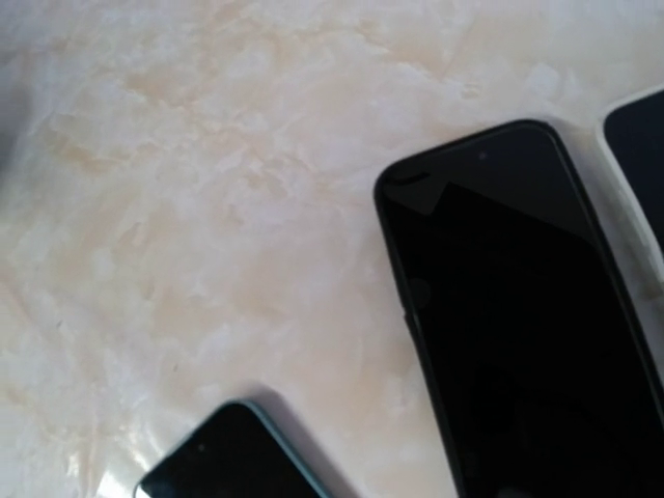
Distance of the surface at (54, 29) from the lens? 31.8 cm.
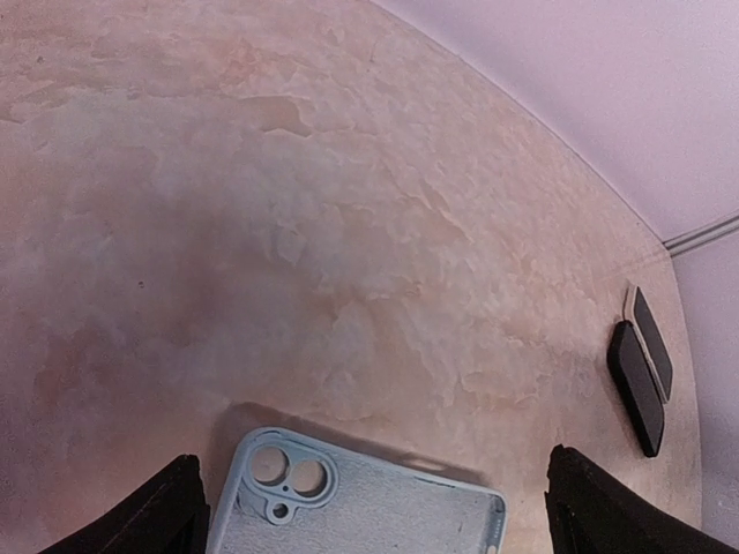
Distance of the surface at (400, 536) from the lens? 16.7 cm.
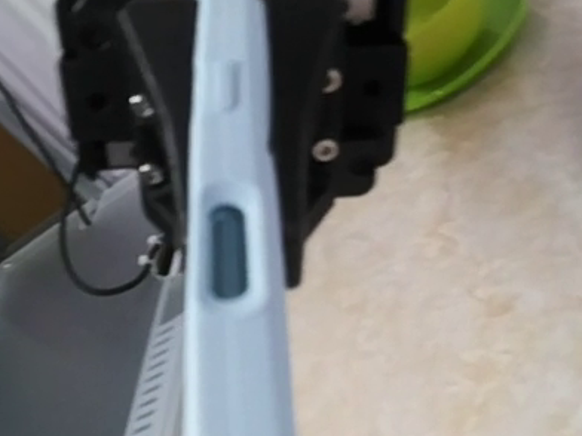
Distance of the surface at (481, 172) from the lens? 44.1 cm.
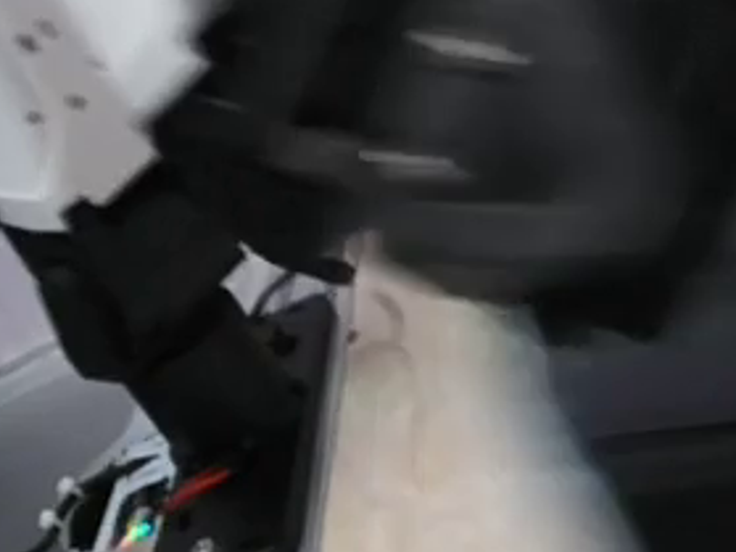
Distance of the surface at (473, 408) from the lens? 53.6 cm.
